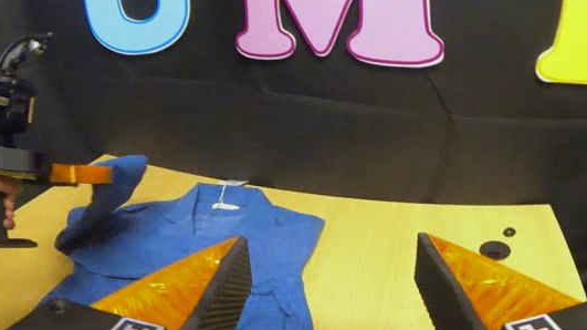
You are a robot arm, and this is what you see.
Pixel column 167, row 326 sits 93 mm from the camera.
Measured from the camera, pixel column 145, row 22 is 650 mm away.
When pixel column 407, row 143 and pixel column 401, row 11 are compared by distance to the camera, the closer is pixel column 401, row 11.
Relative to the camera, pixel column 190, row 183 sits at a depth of 833 mm.
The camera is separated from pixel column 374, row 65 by 550 mm.
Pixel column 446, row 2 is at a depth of 442 mm.
